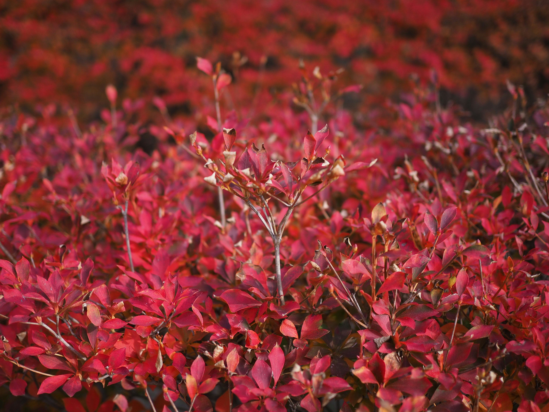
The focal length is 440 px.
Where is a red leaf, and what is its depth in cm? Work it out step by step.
Location: (277, 362)
Edge pixels: (275, 385), (277, 344)
Apparent size = sqrt((277 - 275)^2 + (385 - 344)^2) = 41 px
True size: about 2.6 cm
Depth = focal length * true size / apparent size = 440 * 2.6 / 41 = 27.9 cm
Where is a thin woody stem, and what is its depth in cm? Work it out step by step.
Location: (219, 130)
Edge pixels: (216, 76), (223, 227)
Apparent size = sqrt((223 - 216)^2 + (227 - 76)^2) = 151 px
True size: about 14.9 cm
Depth = focal length * true size / apparent size = 440 * 14.9 / 151 = 43.4 cm
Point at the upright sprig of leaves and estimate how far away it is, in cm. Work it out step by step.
Location: (273, 182)
Edge pixels: (205, 166), (324, 189)
Apparent size = sqrt((324 - 205)^2 + (189 - 166)^2) = 121 px
True size: about 8.0 cm
Depth = focal length * true size / apparent size = 440 * 8.0 / 121 = 29.1 cm
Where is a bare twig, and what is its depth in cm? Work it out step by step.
Location: (127, 233)
Edge pixels: (126, 199), (132, 271)
Apparent size = sqrt((132 - 126)^2 + (271 - 199)^2) = 72 px
True size: about 5.5 cm
Depth = focal length * true size / apparent size = 440 * 5.5 / 72 = 33.6 cm
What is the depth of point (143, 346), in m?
0.32
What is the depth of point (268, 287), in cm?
31.9
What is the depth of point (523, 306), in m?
0.30
